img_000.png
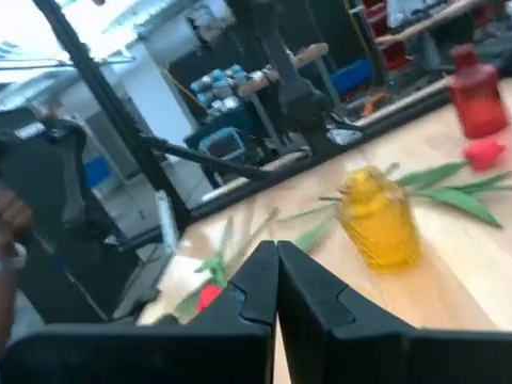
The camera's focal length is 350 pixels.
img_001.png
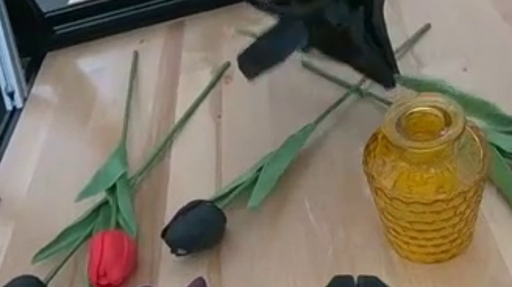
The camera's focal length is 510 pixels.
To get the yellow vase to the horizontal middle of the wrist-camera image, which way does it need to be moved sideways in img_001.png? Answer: Left.
